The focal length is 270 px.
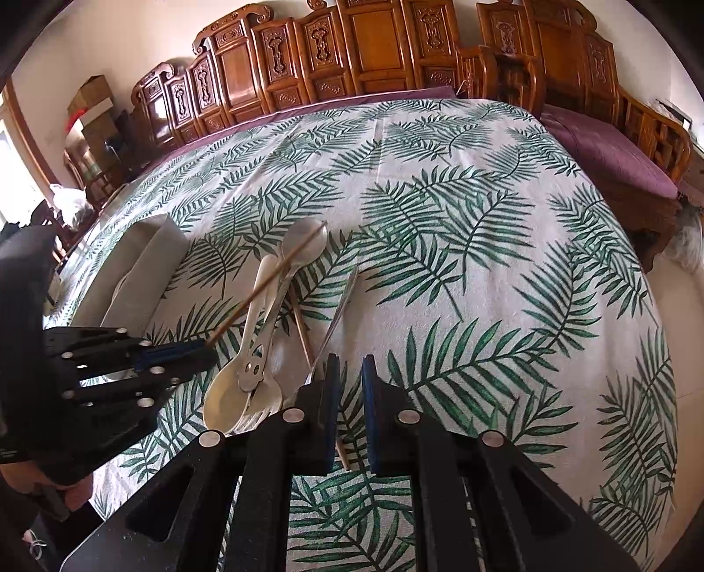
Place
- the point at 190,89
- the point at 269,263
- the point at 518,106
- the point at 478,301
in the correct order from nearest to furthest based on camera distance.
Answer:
the point at 478,301 → the point at 269,263 → the point at 518,106 → the point at 190,89

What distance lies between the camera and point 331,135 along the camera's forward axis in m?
0.407

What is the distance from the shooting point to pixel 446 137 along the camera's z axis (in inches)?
13.21

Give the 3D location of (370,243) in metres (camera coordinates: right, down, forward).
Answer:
(0.018, -0.047, 0.234)

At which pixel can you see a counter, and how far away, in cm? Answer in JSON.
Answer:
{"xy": [462, 273], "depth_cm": 19.7}

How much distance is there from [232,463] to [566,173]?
1.412 ft

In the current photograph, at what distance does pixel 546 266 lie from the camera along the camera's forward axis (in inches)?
7.16

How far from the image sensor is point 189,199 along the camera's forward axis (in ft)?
1.315

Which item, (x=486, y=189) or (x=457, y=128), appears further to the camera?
(x=457, y=128)

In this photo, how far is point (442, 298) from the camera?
189 millimetres

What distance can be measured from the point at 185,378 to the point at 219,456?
11.0 cm

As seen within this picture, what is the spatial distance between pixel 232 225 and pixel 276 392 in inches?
8.78

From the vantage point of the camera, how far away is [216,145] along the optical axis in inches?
22.54

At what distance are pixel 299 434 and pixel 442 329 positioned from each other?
130 millimetres

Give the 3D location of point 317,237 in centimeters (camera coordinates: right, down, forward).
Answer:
(-3.0, -5.4, 23.9)

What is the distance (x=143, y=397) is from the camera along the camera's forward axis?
10.5 cm

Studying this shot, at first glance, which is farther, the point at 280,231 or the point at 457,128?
the point at 457,128

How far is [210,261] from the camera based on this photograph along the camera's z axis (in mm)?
275
